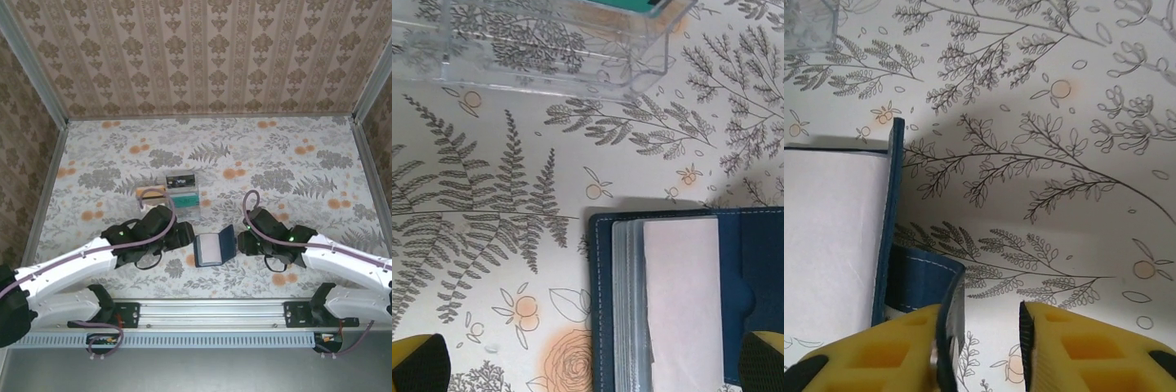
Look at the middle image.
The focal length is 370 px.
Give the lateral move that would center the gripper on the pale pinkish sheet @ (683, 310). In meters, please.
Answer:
right 0.048 meters
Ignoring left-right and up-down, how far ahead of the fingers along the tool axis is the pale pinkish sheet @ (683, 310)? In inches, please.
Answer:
approximately 3.2 inches
